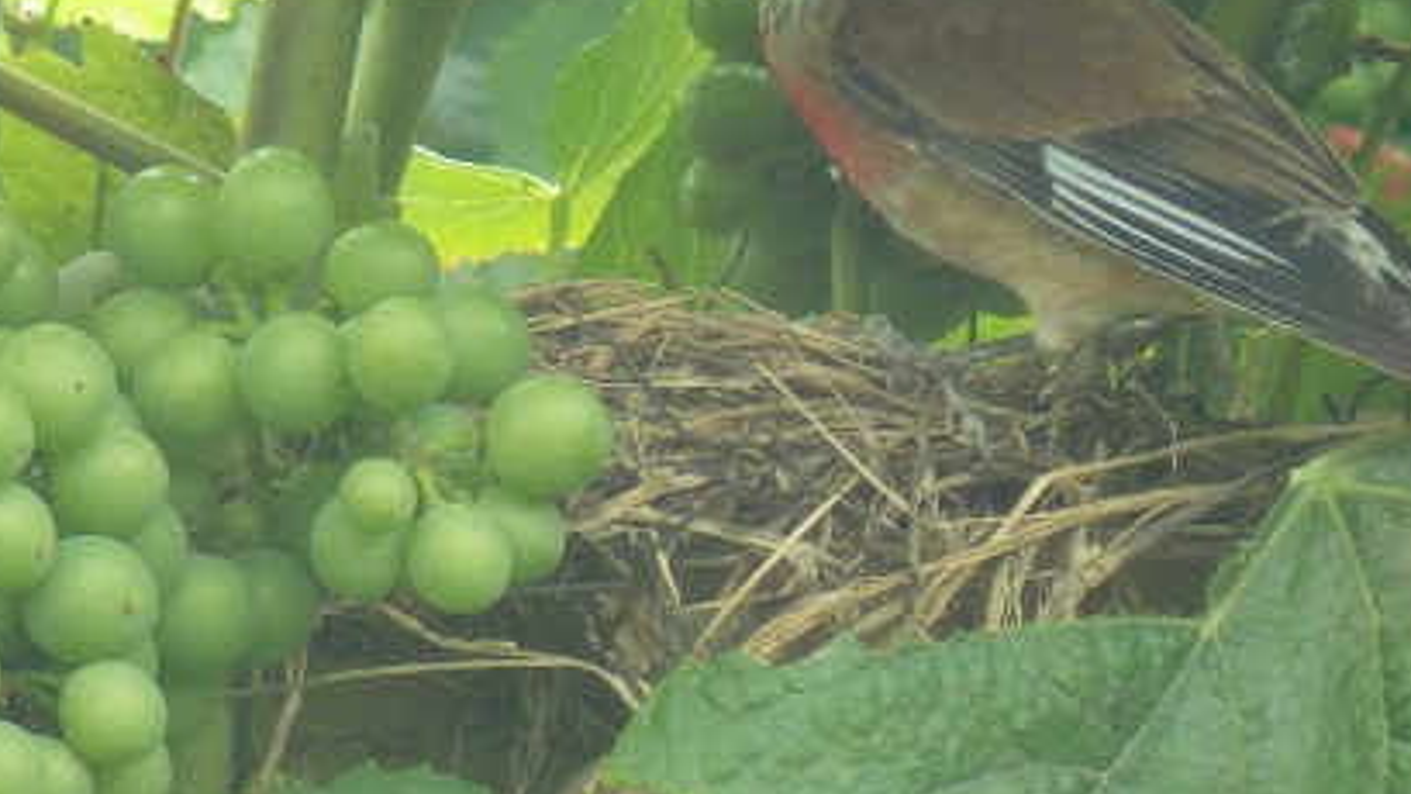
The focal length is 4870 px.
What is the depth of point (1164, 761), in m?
0.492
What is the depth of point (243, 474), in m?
0.503
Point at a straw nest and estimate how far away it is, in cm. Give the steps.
Pixel: (791, 547)
Edge pixels: (301, 719), (1316, 436)
Apparent size = √((1316 - 301)² + (719 - 436)²) = 1054 px
Physical size ≈ 12.0 cm
Distance from the camera = focal length × physical size / apparent size = 4870 × 12.0 / 1054 = 55.4 cm
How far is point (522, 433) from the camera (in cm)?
49.7
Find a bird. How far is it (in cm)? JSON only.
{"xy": [1081, 115], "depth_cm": 66.3}
